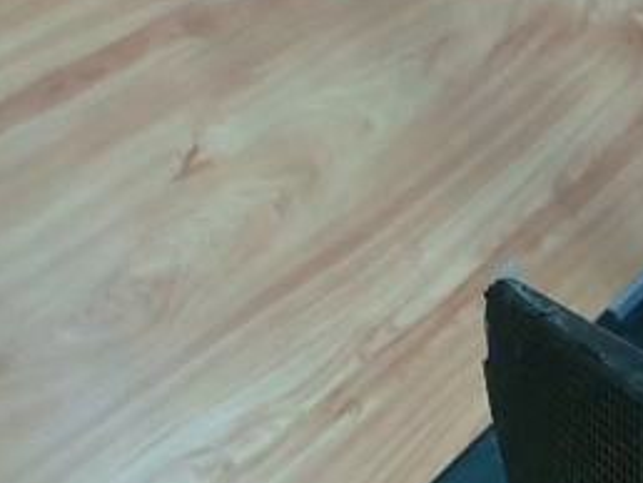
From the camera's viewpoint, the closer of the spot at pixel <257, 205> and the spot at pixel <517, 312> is the spot at pixel <517, 312>.
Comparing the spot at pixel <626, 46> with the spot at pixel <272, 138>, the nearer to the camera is the spot at pixel <272, 138>.
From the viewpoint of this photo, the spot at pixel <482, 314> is 55cm away.
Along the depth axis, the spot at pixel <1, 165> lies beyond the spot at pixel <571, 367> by 30cm.
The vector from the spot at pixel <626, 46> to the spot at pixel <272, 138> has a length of 29cm.
